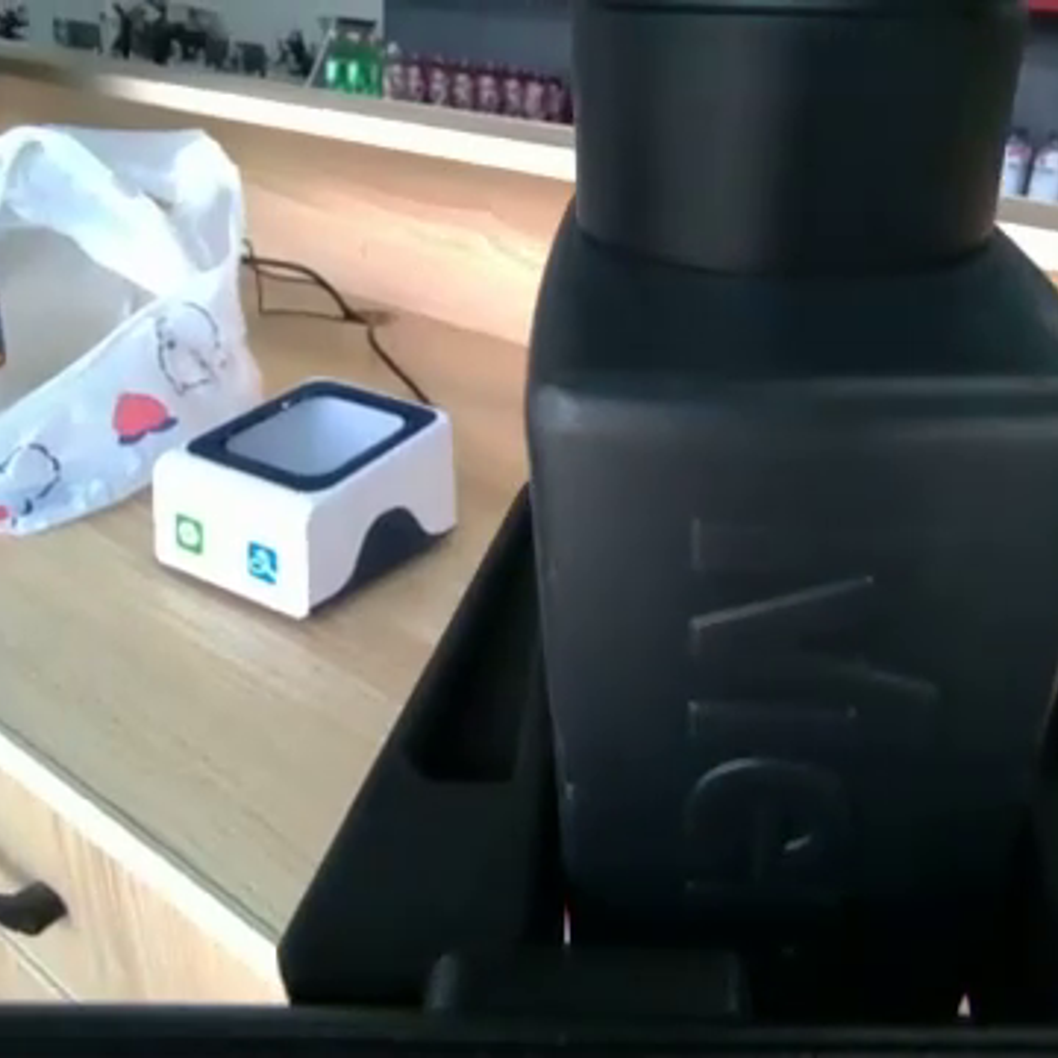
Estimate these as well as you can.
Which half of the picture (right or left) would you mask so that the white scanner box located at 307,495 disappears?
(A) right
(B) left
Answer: B
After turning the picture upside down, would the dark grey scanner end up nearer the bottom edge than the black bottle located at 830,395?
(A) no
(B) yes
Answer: A
